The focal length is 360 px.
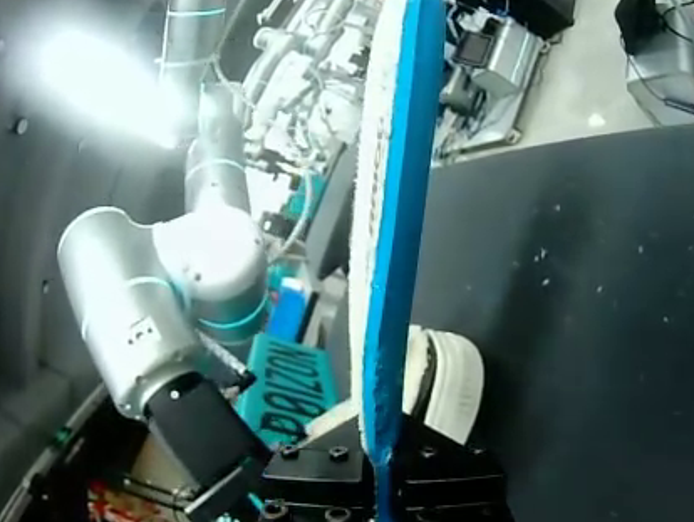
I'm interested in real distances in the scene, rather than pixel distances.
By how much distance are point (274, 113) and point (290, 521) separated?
250.3 cm

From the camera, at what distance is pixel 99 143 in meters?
2.917

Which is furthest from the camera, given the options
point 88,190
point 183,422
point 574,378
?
point 88,190

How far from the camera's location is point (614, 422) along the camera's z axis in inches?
5.01

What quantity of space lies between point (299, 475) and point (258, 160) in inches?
63.07

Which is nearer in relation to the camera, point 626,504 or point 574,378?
point 626,504

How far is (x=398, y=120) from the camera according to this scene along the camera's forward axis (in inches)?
2.41

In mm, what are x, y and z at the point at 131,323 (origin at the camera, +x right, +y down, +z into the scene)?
(-164, 42, 229)

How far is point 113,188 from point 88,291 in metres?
4.265

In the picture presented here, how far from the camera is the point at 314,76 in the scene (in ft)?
6.285

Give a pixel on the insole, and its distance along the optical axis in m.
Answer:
[389,180], 0.064 m

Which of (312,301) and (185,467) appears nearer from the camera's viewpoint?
(185,467)

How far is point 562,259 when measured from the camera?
0.692 ft

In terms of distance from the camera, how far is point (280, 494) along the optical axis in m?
0.069

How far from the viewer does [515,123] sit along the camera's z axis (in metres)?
1.631

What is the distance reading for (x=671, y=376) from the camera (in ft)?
0.347

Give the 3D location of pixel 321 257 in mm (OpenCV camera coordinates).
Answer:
(-104, -14, 1422)

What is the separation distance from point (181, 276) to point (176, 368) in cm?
9.3
